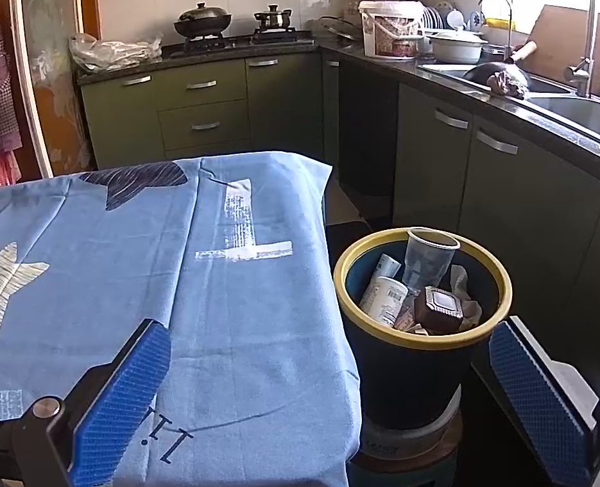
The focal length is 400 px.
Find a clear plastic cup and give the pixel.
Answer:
(427, 261)

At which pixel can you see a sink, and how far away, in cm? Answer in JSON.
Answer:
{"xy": [594, 120], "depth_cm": 82.5}

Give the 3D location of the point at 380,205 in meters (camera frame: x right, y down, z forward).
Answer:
(0.314, -0.149, 1.526)

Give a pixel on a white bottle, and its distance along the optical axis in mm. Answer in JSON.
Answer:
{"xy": [384, 297], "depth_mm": 498}

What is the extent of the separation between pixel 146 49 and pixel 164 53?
5.48 inches

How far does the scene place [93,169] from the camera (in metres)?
1.922

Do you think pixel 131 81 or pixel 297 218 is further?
pixel 131 81

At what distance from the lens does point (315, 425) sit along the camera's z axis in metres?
0.281

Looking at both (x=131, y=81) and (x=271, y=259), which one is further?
(x=131, y=81)

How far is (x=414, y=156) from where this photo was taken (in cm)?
115.9

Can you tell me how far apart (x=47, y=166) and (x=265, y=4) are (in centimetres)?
162.3

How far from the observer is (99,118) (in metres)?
1.779

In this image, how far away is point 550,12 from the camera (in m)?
1.003

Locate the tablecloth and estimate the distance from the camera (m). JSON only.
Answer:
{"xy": [123, 261], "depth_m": 0.472}

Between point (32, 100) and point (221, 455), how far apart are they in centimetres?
148.8

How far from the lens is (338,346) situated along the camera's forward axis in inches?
13.71

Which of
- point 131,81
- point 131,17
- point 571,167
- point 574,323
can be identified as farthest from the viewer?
point 131,17

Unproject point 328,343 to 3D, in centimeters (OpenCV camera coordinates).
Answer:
(2.5, 9.1, 35.0)

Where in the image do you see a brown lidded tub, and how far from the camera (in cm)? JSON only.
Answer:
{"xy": [441, 306], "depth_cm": 47.9}

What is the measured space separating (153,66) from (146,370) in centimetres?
197.6

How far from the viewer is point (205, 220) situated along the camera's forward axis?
21.49 inches

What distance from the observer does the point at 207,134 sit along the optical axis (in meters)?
1.974
